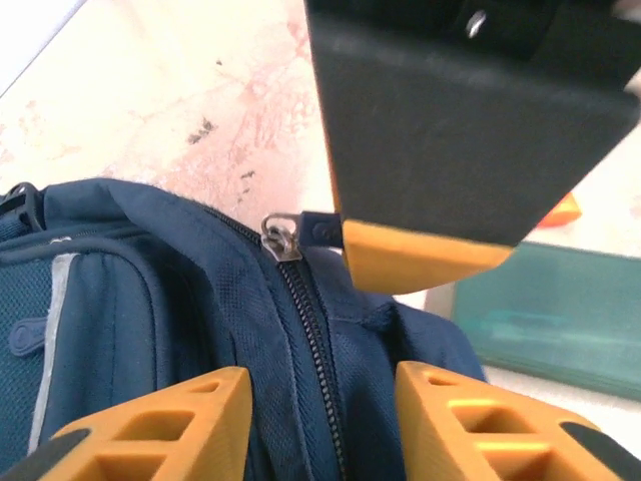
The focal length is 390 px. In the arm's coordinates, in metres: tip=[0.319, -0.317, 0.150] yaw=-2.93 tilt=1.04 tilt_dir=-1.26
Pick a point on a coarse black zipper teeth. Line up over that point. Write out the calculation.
Coarse black zipper teeth: at (310, 321)
Spot straight below the gripper: (320, 381)
Offset right in the image ≈ -0.003 m
Offset up in the image ≈ 0.016 m
Image right, in the arm's axes = (cos(yaw), sin(yaw)) = (cos(-2.93), sin(-2.93)) = (-0.978, -0.210)
Image up, in the arm's axes = (-sin(yaw), cos(yaw)) = (0.210, -0.978)
Move = offset right * image right + offset up * image up = -0.003 * (-0.978, -0.210) + 0.016 * (0.210, -0.978) = (0.006, -0.015) m
Goal = tip + move = (0.319, -0.317) + (0.006, -0.015) = (0.325, -0.332) m
Distance to move = sqrt(0.006^2 + (-0.015)^2) = 0.016 m
Lined up before the move (within 0.02 m)? 0.016 < 0.02, so yes
